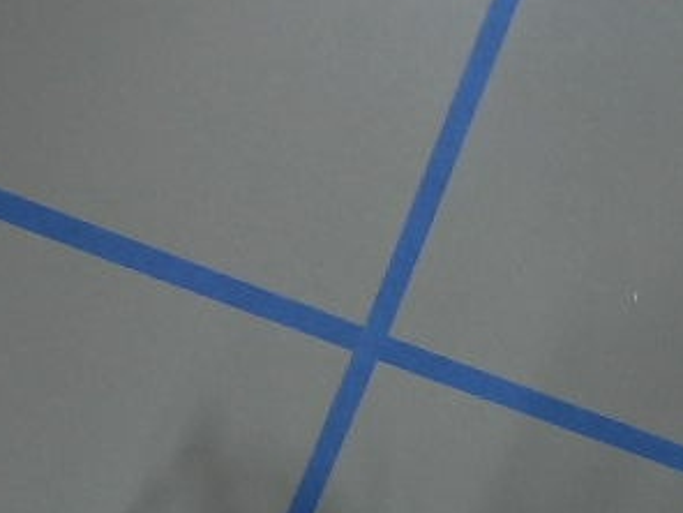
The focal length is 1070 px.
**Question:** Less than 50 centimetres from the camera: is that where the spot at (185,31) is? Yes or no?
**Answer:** Yes

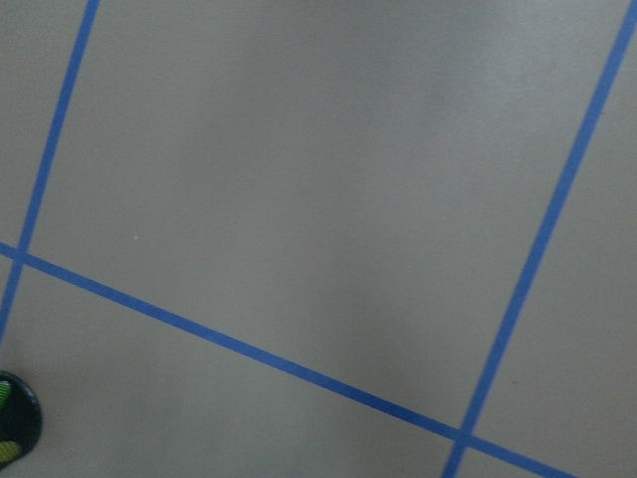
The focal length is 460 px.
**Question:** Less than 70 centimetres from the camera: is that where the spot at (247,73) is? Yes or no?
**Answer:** Yes

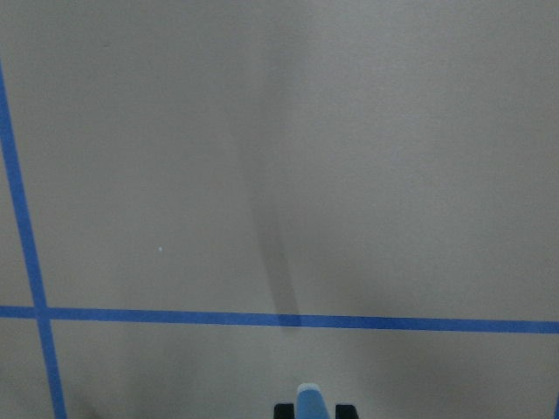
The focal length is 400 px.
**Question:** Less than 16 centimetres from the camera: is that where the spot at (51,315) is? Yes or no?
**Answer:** No

